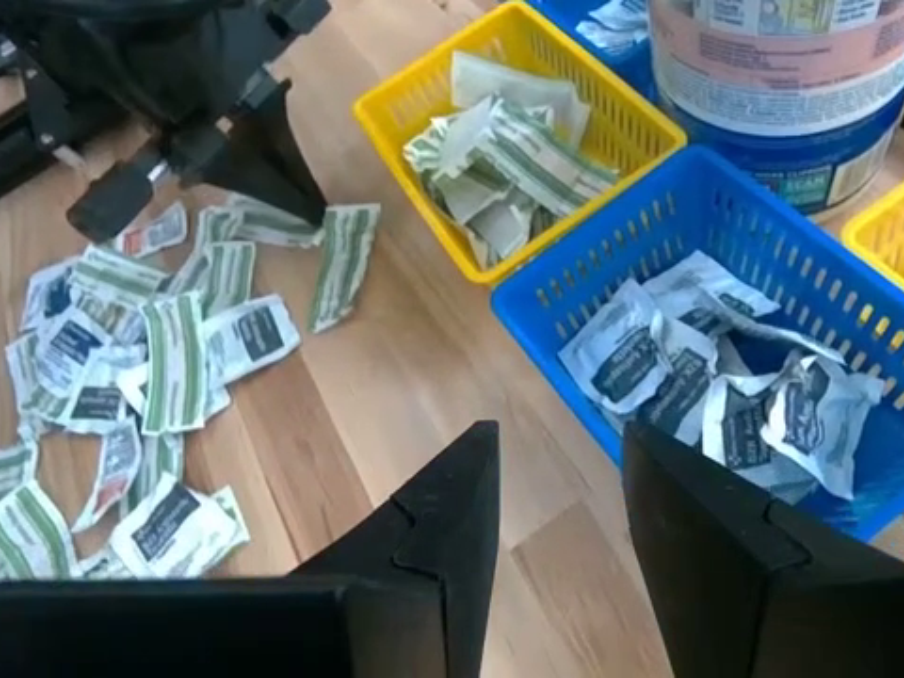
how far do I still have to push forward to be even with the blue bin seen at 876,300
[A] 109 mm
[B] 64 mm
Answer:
A
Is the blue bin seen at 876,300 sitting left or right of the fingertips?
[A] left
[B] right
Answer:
B
